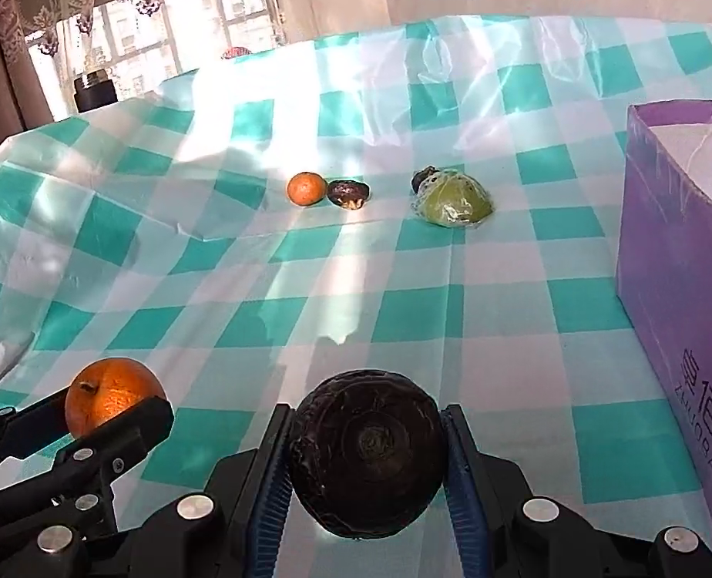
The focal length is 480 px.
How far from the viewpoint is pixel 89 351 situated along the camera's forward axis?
356 mm

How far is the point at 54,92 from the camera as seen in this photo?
92.3 centimetres

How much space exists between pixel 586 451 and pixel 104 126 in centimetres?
54.9

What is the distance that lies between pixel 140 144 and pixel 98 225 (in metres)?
0.133

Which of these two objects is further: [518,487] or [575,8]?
[575,8]

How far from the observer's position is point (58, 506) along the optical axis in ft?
0.324

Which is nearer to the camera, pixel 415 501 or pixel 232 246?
pixel 415 501

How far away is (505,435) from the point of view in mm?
208

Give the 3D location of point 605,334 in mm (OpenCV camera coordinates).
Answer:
(143, 26, 245)

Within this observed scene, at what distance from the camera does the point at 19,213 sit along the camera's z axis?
1.188 ft

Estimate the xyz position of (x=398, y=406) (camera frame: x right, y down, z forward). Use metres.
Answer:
(0.010, 0.026, 0.105)

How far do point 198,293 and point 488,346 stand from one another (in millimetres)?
251

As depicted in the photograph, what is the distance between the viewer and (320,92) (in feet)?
1.760

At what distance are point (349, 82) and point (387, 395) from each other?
497 millimetres

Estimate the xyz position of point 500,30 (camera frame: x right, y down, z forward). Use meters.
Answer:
(0.163, -0.297, 0.468)

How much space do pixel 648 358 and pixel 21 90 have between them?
3.541 ft

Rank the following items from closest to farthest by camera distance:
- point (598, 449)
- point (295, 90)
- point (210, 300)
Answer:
point (598, 449), point (210, 300), point (295, 90)

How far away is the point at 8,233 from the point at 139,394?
320 mm

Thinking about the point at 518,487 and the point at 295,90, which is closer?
the point at 518,487

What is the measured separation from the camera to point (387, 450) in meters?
0.100

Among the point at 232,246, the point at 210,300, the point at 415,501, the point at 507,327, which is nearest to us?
the point at 415,501

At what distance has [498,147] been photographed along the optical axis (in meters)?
0.485

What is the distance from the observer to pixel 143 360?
1.070ft
